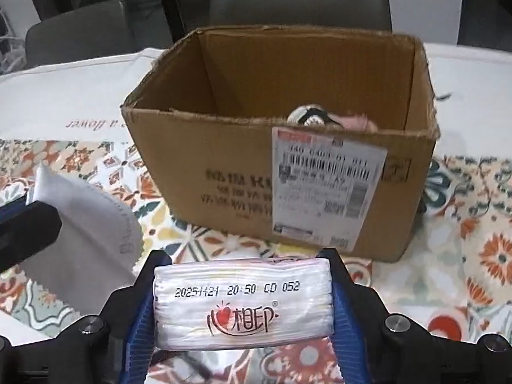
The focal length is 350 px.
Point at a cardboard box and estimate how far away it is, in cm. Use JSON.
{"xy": [203, 119], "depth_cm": 22.9}
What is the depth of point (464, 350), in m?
0.061
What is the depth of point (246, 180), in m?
0.262
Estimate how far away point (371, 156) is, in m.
0.201
